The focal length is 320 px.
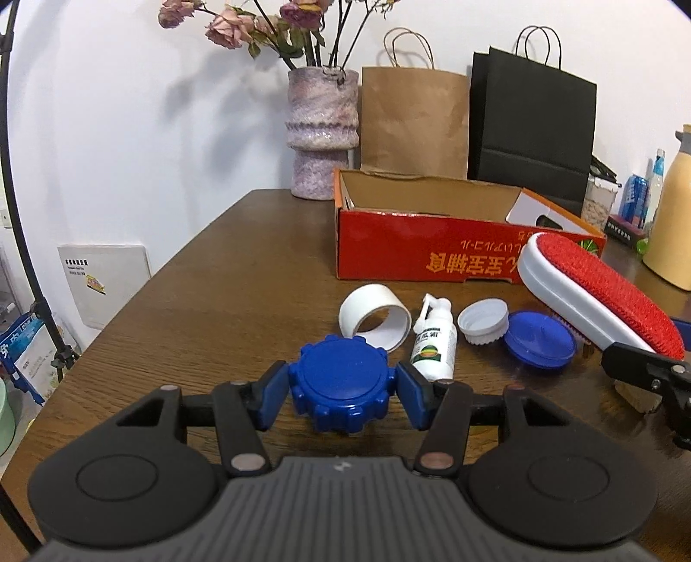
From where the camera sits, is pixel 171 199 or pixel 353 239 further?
pixel 171 199

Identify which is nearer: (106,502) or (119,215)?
(106,502)

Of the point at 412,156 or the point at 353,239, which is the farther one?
the point at 412,156

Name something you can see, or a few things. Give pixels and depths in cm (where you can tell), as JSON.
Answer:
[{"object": "white cap", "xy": [483, 322], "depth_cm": 22.4}, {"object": "blue toothed lid", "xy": [341, 383], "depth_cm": 13.8}, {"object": "brown bag", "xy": [413, 121], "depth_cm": 52.6}, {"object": "white tape ring", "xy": [374, 316]}, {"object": "round blue lid", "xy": [540, 344], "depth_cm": 21.2}, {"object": "open red cardboard box", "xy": [454, 234], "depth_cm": 28.7}]

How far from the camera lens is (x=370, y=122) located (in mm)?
550

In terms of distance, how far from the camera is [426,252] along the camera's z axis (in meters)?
0.298

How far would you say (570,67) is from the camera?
462mm

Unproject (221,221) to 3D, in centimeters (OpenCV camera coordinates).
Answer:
(-18.6, -10.3, 46.2)

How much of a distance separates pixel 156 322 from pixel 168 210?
1.929 feet

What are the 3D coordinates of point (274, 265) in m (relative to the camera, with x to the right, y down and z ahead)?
(-0.075, -0.025, 0.340)

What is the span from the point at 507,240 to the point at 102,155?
3.048 ft

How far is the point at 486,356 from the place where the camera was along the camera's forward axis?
22.2 cm

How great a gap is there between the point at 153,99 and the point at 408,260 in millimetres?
708

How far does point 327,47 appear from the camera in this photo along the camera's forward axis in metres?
0.511

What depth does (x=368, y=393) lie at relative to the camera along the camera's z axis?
13.4 centimetres

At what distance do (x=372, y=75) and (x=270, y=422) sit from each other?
61.1 cm

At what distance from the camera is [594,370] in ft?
0.662

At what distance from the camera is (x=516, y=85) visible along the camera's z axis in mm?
433
